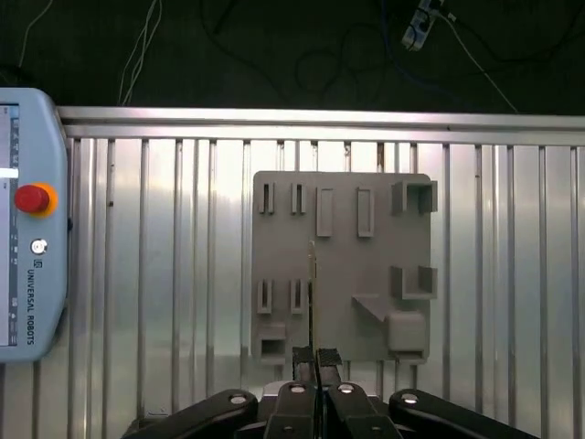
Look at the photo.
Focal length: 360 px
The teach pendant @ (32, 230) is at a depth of 0.38 m.
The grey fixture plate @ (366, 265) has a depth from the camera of 0.42 m.
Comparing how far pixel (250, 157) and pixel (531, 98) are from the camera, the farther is pixel (531, 98).
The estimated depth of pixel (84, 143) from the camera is 0.42 m.
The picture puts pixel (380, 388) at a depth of 0.42 m.
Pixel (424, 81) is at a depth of 1.29 m.
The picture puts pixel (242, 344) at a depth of 0.42 m.
